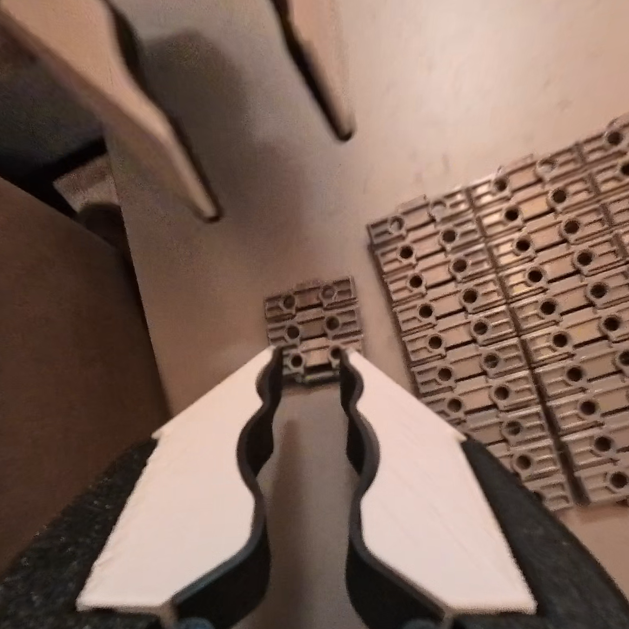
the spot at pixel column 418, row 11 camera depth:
209 millimeters.
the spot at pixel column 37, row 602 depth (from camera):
56 millimeters.
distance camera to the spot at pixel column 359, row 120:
202 millimeters.
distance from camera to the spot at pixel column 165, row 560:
63 millimeters.
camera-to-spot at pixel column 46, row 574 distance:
60 millimeters.
